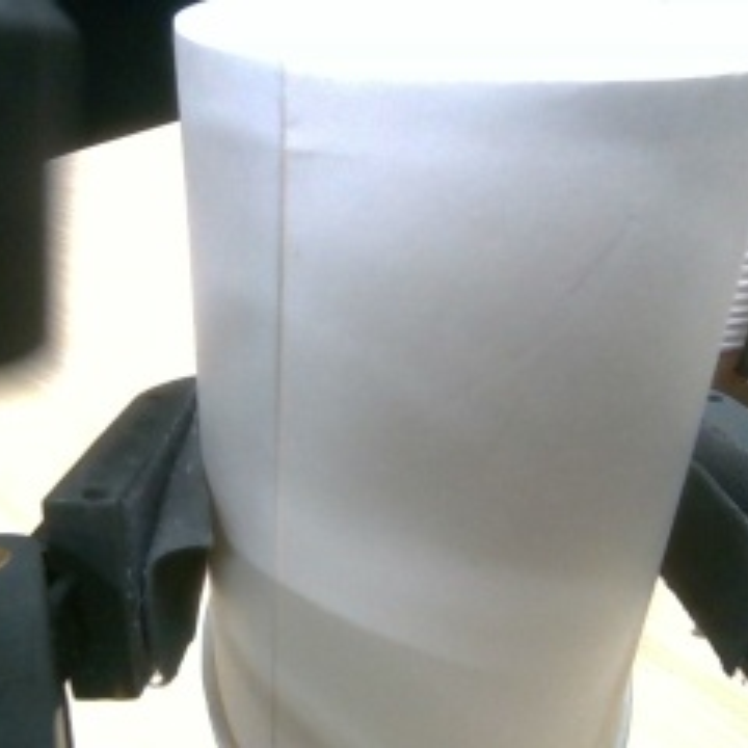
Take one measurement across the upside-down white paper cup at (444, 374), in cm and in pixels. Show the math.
True span ≈ 5.0 cm
Edges: (197, 374), (712, 374)
Span in pixels = 712 - 197 = 515 px
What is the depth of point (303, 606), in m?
0.069
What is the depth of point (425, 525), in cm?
6.1
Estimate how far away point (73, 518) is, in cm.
6.5
